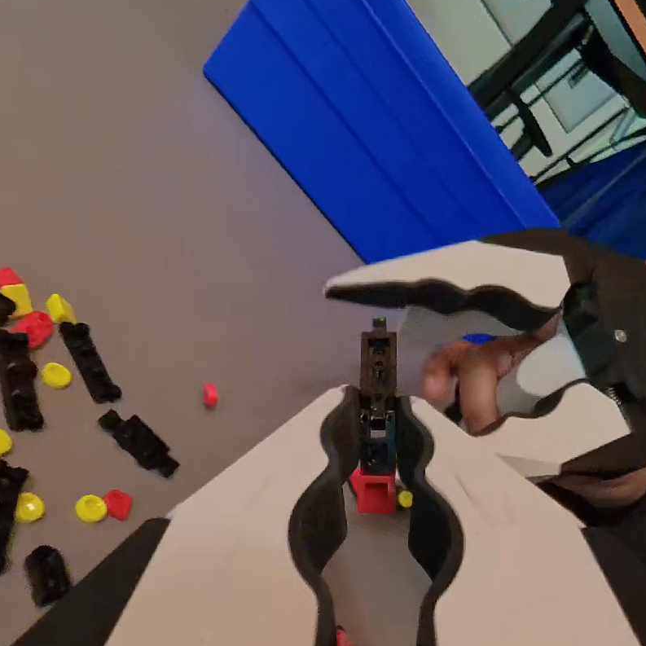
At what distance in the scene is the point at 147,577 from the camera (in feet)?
0.272

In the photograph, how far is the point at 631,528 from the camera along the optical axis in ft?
1.092

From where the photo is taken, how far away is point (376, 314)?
43.8cm

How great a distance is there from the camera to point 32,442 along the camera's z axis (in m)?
0.190

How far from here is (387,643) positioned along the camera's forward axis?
241mm

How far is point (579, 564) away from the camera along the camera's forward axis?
0.080 meters

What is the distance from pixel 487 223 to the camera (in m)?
0.435

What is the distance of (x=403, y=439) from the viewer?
123 mm
